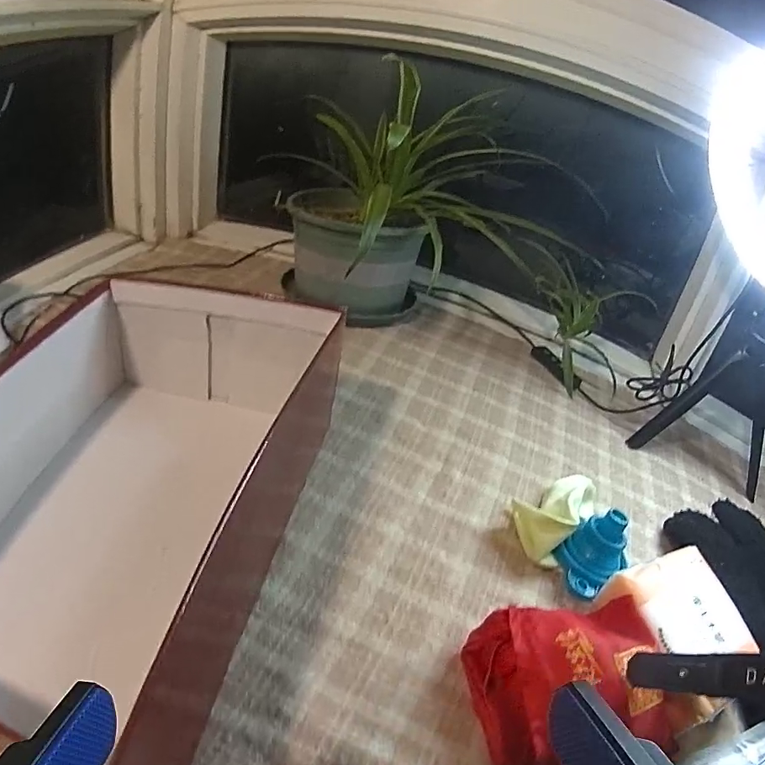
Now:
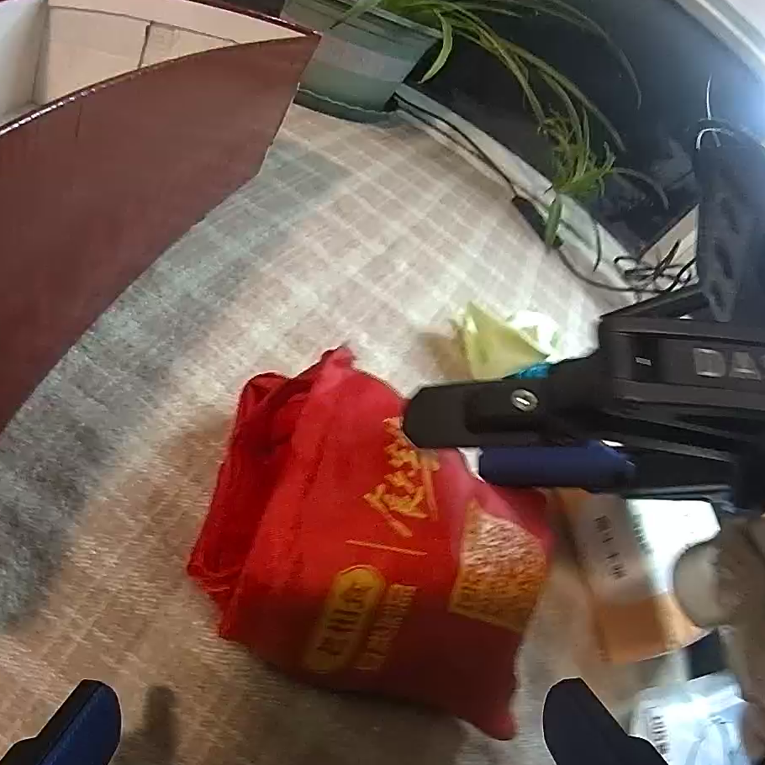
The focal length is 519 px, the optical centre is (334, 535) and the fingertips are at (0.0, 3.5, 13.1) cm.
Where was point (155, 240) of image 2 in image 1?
[279, 514]
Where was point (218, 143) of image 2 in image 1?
[309, 428]
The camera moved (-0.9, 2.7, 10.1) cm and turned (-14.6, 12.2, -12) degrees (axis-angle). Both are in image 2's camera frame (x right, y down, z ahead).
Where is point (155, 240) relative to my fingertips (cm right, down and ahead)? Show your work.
In image 1: (279, 514)
Lens distortion: too large to triangulate
Depth ≈ 18.2 cm
Right of the camera ≈ -7.5 cm
Down from the camera ≈ -12.3 cm
From the fingertips = (right, down, depth) - fingertips = (-7.5, -12.3, 18.2) - (0.0, 3.5, 13.1) = (-7.5, -15.8, 5.1) cm
Between the fingers? no
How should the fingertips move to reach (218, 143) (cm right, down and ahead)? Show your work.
In image 1: (309, 428)
Lens distortion: too large to triangulate
Depth ≈ 16.9 cm
Right of the camera ≈ -4.9 cm
Down from the camera ≈ -16.6 cm
From the fingertips = (right, down, depth) - fingertips = (-4.9, -16.6, 16.9) - (0.0, 3.5, 13.1) = (-4.9, -20.1, 3.8) cm
Between the fingers? no
